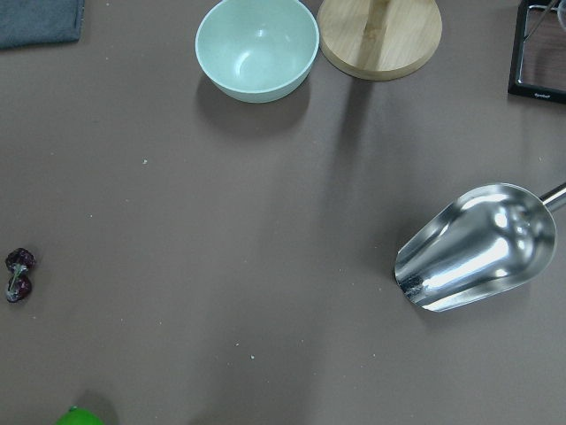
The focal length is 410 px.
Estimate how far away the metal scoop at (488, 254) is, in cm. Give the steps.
Real size ≈ 9.7 cm
Endpoints: (468, 192), (500, 291)
Size in the image = √((500 - 468)² + (291 - 192)²) = 104 px
Depth = focal length × real size / size in the image = 410 × 9.7 / 104 = 38.2 cm
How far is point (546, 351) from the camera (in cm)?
38.6
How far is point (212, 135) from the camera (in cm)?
47.6
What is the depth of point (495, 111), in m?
0.463
